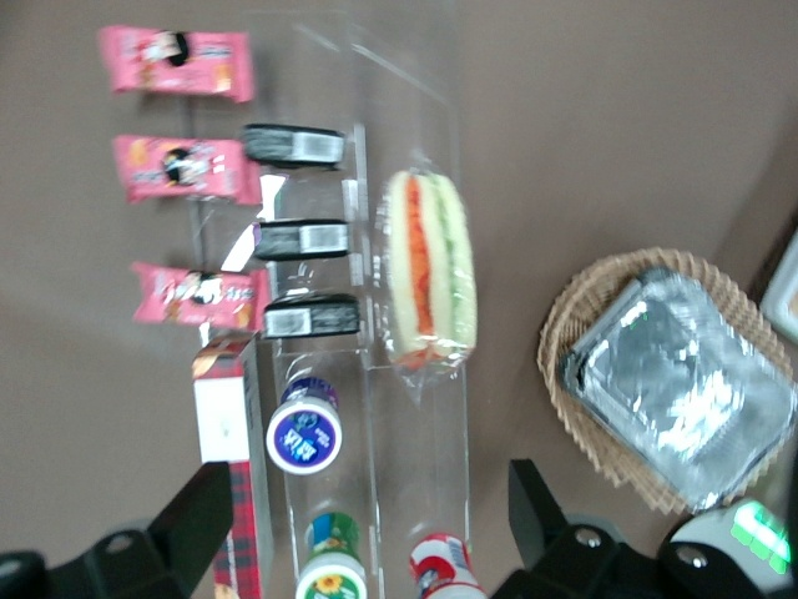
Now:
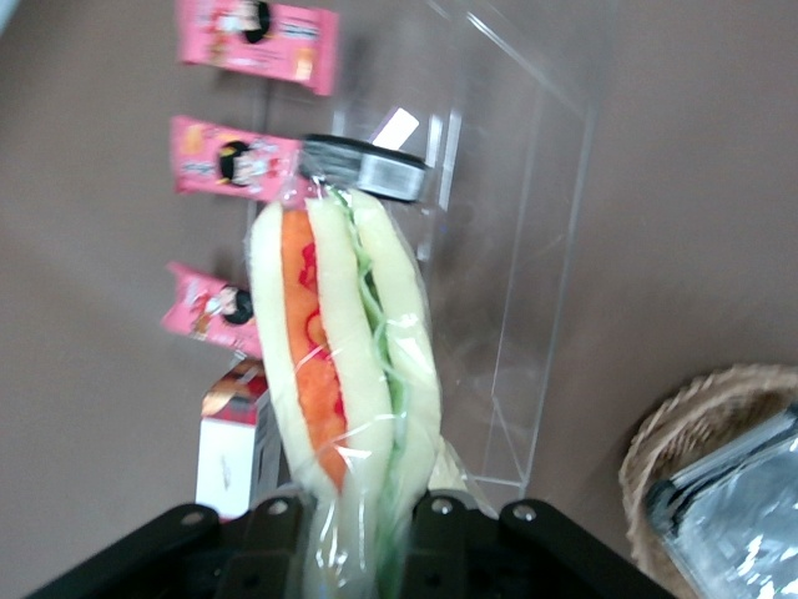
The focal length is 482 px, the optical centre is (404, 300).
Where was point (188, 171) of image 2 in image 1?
[138, 181]
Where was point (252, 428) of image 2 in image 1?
[240, 379]
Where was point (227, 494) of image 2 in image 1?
[228, 440]
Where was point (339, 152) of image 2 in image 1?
[275, 134]
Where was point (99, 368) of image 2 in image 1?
[73, 383]
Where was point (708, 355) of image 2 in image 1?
[580, 257]
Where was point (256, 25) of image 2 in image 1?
[177, 51]
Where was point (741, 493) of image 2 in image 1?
[623, 351]
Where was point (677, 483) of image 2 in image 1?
[576, 349]
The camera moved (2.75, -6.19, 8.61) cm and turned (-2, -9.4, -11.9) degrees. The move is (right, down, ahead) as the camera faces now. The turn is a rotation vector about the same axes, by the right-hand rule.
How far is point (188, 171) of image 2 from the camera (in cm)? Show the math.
Match in image 1: (138, 181)
Lens distortion: small
Without the rotation = (138, 181) rotated by (2, 9.4, 11.9) degrees = (260, 130)
Disparity in x = 260 - 188 = 72 px
Pixels from centre = 260 - 404 = -144 px
Depth = (focal length * move right - pixels from centre * move ahead) / disparity = (482 * 2.75 - (-144) * 8.61) / 72 = (1325.5 - (-1239.84)) / 72 = 2565.34 / 72 = 35.6 cm
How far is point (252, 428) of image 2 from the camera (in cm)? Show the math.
Match in image 1: (240, 379)
Lens distortion: small
Without the rotation = (240, 379) rotated by (2, 9.4, 11.9) degrees = (314, 333)
Disparity in y = 333 - 428 = -95 px
Pixels from centre = 333 - 300 = 33 px
Depth = (focal length * move down - pixels from centre * move ahead) / disparity = (482 * (-6.19) - 33 * 8.61) / (-95) = (-2983.58 - 284.13) / (-95) = -3267.71 / (-95) = 34.4 cm
